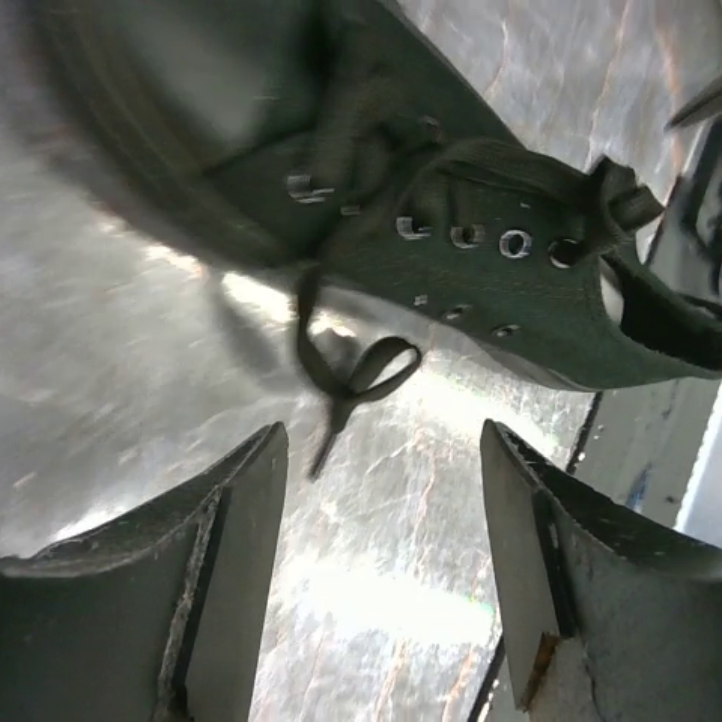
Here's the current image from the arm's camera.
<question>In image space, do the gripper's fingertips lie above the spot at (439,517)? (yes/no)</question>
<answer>Yes.</answer>
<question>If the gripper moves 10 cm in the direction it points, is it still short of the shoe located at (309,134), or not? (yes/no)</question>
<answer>No.</answer>
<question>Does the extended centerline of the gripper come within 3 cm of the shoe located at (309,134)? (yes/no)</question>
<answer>No.</answer>
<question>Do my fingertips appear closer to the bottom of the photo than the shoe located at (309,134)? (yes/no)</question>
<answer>Yes.</answer>
